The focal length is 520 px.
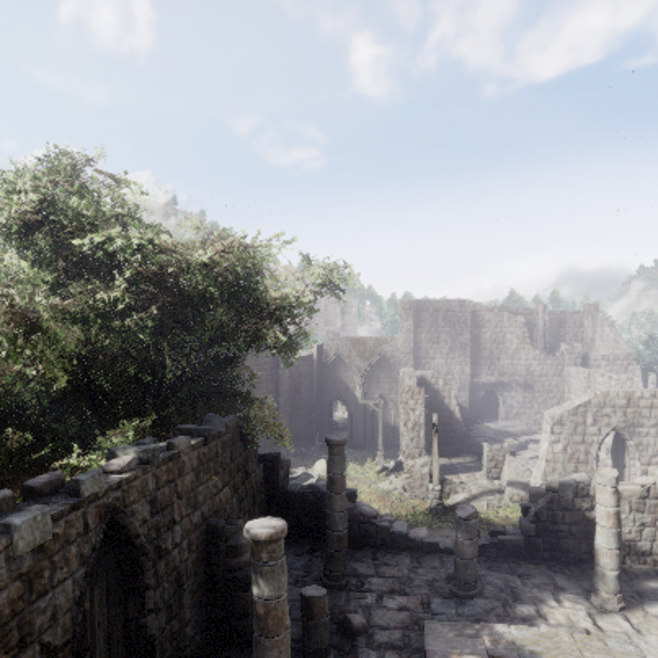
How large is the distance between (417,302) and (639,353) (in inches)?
1247

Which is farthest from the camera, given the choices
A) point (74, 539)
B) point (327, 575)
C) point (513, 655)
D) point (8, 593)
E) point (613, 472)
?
point (327, 575)

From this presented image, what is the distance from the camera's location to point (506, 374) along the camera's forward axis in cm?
4691

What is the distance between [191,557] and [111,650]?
8.37 feet

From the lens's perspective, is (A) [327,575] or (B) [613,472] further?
(A) [327,575]

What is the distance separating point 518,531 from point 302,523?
22.1 ft

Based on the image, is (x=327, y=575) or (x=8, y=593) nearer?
(x=8, y=593)

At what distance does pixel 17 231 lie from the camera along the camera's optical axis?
1145 cm

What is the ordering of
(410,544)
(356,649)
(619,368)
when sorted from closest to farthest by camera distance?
(356,649) < (410,544) < (619,368)

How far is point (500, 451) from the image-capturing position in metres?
31.8

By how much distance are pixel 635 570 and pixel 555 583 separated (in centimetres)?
270

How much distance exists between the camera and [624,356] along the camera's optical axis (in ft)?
150

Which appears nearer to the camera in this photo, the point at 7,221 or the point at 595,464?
the point at 7,221

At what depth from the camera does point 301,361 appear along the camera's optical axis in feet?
152

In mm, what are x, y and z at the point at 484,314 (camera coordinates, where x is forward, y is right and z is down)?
(47197, 13906, -1281)

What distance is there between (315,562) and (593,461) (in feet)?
58.6

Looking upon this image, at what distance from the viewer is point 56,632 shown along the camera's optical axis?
6.63 meters

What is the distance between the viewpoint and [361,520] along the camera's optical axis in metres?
16.9

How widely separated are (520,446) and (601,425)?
39.8 feet

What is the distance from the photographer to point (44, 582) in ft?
21.1

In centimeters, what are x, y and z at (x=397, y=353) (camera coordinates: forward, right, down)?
(4790, 621, 228)

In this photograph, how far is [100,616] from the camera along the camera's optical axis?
8.08 metres

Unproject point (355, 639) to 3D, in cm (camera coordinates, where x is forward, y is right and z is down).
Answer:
(1199, 58, 700)
